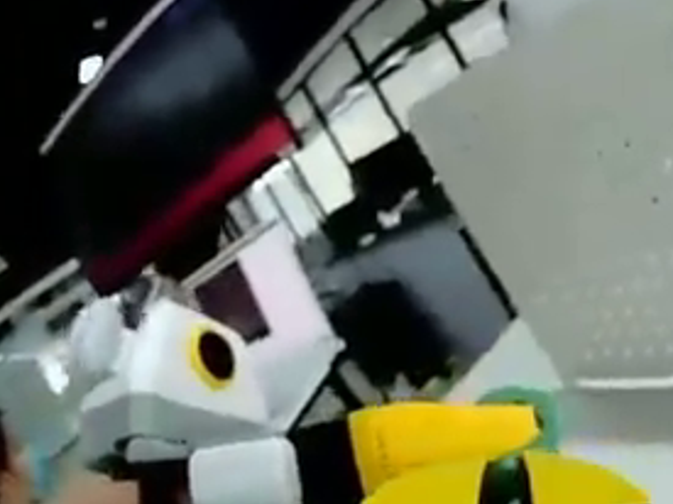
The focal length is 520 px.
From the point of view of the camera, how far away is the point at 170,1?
743mm

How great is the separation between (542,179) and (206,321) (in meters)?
0.333

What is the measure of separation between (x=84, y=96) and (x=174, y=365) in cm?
86.4

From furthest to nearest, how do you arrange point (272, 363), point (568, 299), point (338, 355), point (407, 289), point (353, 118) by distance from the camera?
point (353, 118) → point (407, 289) → point (272, 363) → point (338, 355) → point (568, 299)

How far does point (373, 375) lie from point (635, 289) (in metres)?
2.741

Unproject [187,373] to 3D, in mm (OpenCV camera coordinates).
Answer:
(-61, 47, 196)

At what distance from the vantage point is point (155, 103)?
32.04 inches

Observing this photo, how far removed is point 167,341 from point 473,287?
2.357 meters

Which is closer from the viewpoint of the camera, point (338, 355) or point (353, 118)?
point (338, 355)

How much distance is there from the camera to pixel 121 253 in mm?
963

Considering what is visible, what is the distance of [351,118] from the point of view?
5267 mm

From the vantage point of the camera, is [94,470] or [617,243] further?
[617,243]

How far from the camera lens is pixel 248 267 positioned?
0.975 meters

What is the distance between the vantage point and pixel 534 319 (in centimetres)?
53.9

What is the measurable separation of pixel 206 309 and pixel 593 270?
0.828m

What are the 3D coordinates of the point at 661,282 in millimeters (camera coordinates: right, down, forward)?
(276, 31, 382)

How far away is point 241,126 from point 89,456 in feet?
2.103

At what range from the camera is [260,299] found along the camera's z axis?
38.27 inches

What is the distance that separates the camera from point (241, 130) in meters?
0.768

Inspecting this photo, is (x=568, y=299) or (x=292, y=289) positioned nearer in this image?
(x=568, y=299)

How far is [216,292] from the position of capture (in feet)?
3.432

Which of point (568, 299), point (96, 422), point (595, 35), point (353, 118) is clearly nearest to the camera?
point (96, 422)

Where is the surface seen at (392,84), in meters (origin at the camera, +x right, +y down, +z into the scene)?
(0.471, -1.528, 4.575)
